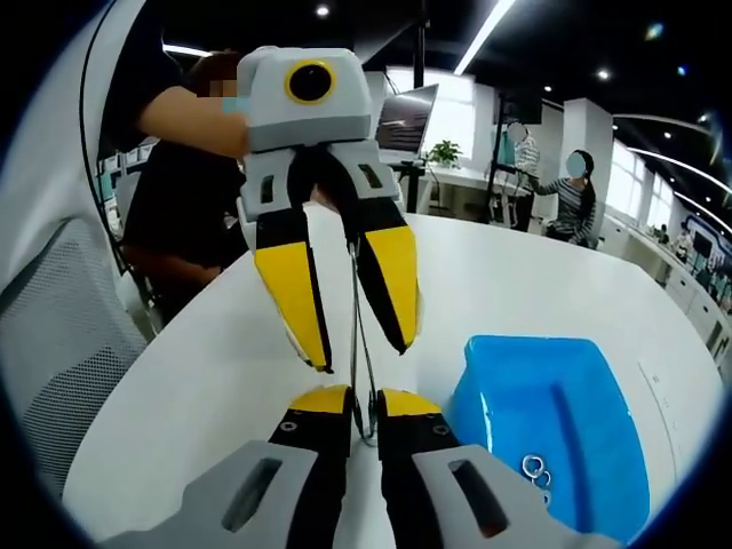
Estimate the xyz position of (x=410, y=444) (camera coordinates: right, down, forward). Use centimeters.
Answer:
(1.4, 5.3, 6.4)

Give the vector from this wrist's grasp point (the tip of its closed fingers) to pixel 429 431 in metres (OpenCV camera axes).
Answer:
(0.017, -0.009, -0.056)

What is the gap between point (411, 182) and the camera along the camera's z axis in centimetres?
77.7

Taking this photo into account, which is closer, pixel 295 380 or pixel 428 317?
pixel 295 380

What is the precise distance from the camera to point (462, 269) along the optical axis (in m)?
0.325

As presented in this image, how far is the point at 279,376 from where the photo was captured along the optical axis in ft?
0.538

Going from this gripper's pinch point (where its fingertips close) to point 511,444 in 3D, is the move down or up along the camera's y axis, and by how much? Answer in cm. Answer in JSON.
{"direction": "down", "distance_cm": 5.0}

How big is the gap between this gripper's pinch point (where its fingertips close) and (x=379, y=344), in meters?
0.076

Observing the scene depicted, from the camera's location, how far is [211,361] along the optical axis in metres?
0.164

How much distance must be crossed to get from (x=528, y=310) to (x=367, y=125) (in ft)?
0.871

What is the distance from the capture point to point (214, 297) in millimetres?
240

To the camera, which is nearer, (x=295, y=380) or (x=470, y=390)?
(x=470, y=390)

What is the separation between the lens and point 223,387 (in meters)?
0.146

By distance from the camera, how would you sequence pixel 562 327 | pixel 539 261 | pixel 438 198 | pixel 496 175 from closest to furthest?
1. pixel 562 327
2. pixel 539 261
3. pixel 496 175
4. pixel 438 198

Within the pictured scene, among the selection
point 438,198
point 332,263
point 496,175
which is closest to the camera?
point 332,263

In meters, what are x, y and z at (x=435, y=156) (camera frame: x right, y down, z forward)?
(0.819, -1.497, 2.583)

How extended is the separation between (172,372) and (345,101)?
24.2 centimetres

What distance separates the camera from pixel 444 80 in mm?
2882

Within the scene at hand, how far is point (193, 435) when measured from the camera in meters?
0.105

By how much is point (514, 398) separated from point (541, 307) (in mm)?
165

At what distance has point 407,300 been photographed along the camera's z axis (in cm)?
9.4

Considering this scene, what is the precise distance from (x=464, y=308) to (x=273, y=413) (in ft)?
0.695

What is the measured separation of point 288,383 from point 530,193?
86.05 inches

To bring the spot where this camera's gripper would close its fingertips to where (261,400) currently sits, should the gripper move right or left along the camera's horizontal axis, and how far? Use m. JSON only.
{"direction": "left", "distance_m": 0.079}

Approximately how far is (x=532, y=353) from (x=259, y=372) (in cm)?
20.3

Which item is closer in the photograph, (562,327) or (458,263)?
(562,327)

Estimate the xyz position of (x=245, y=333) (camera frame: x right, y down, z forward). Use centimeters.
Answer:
(-11.3, 5.0, 19.9)
